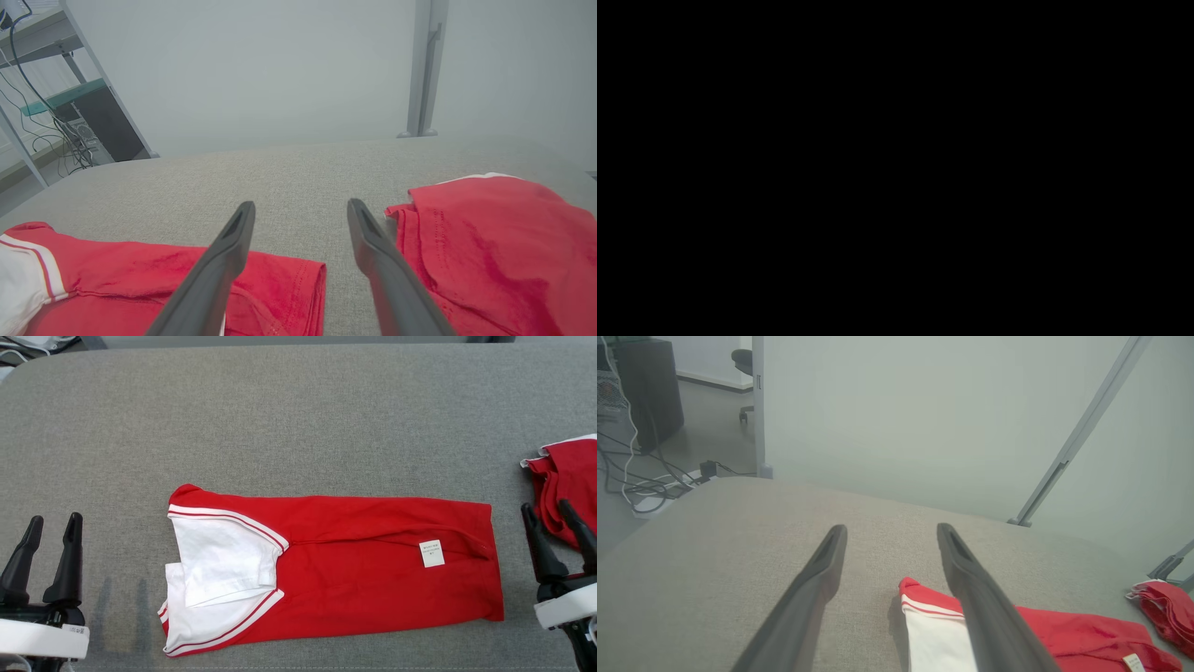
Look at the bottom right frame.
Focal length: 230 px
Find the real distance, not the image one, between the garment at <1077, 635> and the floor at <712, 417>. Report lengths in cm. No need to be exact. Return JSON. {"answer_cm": 242}
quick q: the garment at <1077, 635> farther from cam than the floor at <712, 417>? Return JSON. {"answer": false}
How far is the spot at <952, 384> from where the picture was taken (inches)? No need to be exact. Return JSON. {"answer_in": 26}
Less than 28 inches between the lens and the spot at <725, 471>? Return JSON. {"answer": false}
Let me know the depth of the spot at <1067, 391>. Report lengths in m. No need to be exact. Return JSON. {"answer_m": 0.67}
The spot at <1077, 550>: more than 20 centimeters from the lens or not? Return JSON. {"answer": true}
